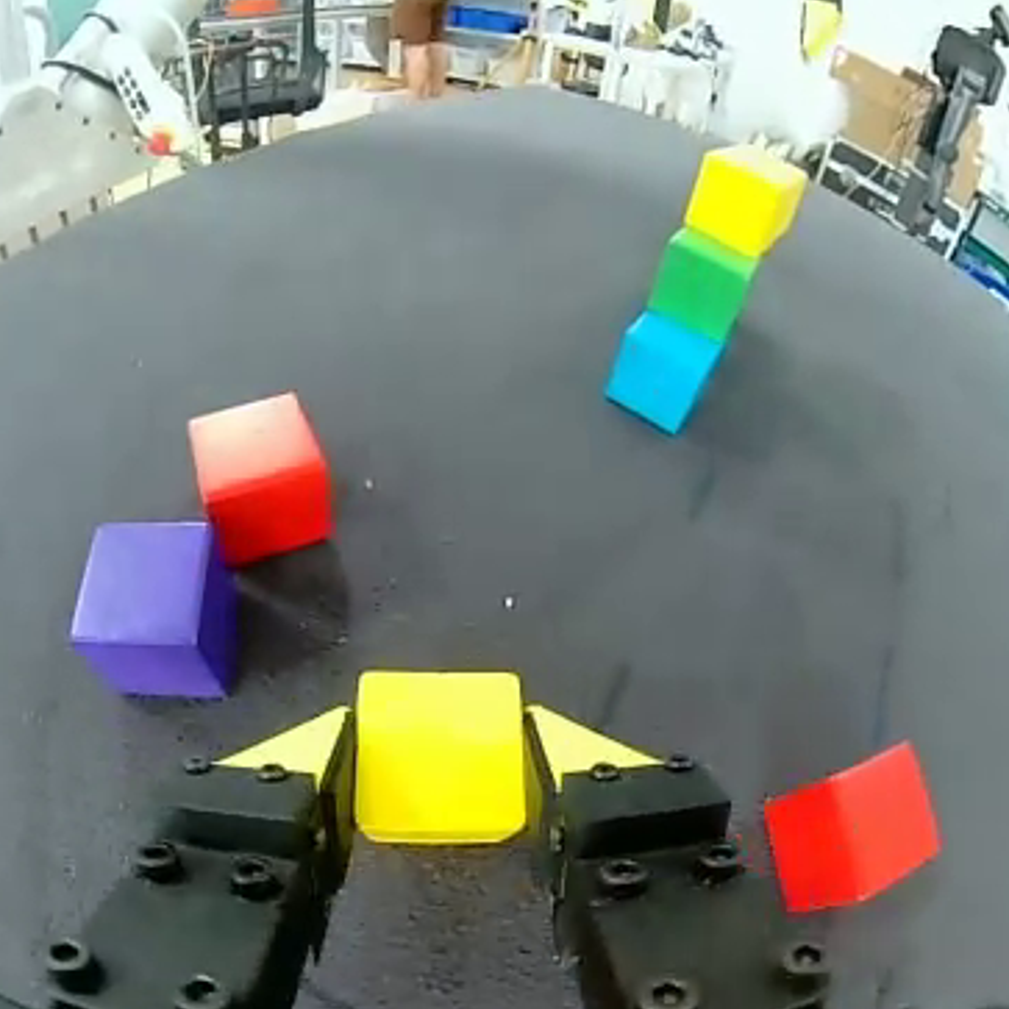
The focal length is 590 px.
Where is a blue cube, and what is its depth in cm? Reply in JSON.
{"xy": [668, 362], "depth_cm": 18.6}
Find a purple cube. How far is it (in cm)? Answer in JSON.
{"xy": [154, 626], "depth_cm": 10.5}
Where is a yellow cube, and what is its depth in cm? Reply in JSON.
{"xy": [437, 737], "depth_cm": 9.7}
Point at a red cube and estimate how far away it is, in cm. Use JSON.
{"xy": [259, 460], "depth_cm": 13.6}
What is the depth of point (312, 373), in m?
0.203
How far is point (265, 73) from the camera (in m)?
1.569
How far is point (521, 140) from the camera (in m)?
0.423
